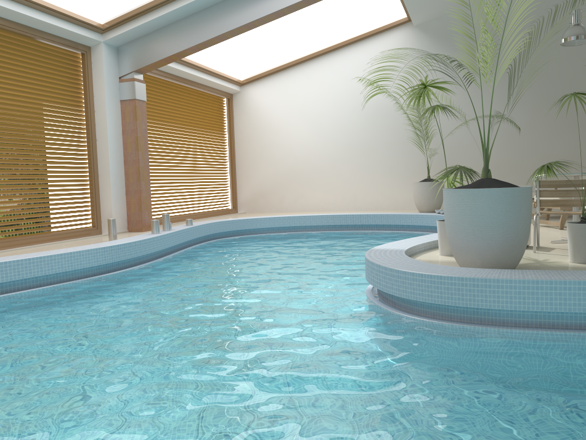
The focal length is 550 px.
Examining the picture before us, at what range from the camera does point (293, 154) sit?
13405mm

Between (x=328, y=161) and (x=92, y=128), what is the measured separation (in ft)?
19.6

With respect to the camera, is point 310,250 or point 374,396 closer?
point 374,396

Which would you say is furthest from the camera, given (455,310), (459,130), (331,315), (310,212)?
(310,212)

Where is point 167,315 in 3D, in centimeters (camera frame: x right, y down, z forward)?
(-97, 74, 425)

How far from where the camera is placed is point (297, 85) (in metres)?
13.2

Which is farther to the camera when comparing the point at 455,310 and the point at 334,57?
the point at 334,57

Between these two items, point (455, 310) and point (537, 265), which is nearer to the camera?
point (455, 310)

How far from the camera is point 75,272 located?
609 centimetres

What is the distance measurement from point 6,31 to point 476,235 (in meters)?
6.84

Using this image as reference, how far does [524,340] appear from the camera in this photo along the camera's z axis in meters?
3.27

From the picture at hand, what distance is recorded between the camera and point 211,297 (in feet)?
16.0

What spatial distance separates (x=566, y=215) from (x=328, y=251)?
3.15 metres

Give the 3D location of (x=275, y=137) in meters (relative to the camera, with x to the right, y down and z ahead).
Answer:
(-0.43, -2.05, 13.52)

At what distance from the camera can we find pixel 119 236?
839 centimetres

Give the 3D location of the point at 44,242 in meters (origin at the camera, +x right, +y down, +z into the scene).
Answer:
(-3.52, 0.32, 7.75)

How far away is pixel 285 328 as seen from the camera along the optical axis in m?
3.75

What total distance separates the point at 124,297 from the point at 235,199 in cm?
895

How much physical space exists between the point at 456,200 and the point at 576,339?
1279 millimetres

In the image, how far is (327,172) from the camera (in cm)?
1317

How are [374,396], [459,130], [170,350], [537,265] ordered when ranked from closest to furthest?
1. [374,396]
2. [170,350]
3. [537,265]
4. [459,130]

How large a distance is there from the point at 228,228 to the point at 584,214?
22.2ft

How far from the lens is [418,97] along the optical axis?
18.1 feet
